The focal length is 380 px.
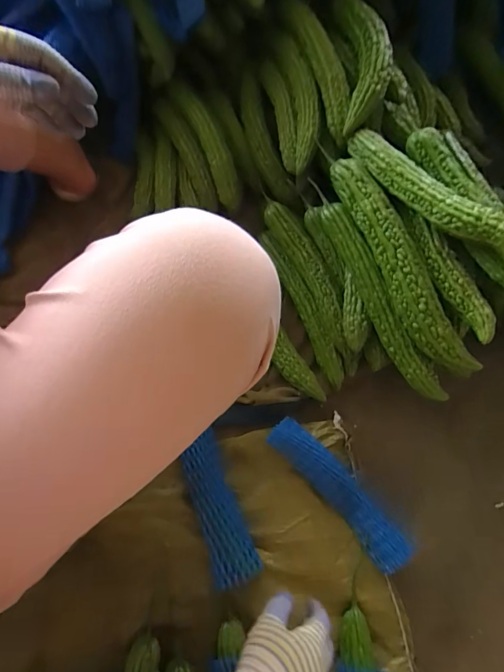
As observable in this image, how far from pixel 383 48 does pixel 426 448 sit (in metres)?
0.58

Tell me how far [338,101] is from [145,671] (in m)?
0.78

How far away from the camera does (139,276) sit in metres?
0.21

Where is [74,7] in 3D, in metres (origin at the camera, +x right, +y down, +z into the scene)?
(-0.278, -0.515, 0.570)

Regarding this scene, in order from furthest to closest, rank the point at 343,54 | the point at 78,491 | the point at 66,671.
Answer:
the point at 343,54
the point at 66,671
the point at 78,491

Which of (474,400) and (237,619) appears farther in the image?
(474,400)

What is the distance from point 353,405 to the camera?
0.60 metres

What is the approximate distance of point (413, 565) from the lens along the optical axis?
1.794 ft

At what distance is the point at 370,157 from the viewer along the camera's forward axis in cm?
51.1

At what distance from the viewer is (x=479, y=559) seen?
0.54 m

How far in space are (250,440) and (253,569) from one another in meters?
0.16

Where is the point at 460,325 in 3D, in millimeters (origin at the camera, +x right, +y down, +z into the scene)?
(280, -16, 522)

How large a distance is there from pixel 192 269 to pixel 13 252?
0.60m

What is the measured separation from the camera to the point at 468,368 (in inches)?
18.51

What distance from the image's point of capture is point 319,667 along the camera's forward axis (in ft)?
1.21

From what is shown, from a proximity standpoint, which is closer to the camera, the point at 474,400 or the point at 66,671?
the point at 66,671

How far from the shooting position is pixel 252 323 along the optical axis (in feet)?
0.76

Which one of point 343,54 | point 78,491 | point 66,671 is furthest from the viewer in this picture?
point 343,54

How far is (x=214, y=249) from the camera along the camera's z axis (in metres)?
0.21

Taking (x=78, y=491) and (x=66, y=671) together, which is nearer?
(x=78, y=491)

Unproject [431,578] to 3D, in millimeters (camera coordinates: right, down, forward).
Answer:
(245, 332, 541)

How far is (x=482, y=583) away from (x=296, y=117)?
72.5cm

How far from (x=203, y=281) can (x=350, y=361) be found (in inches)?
17.41
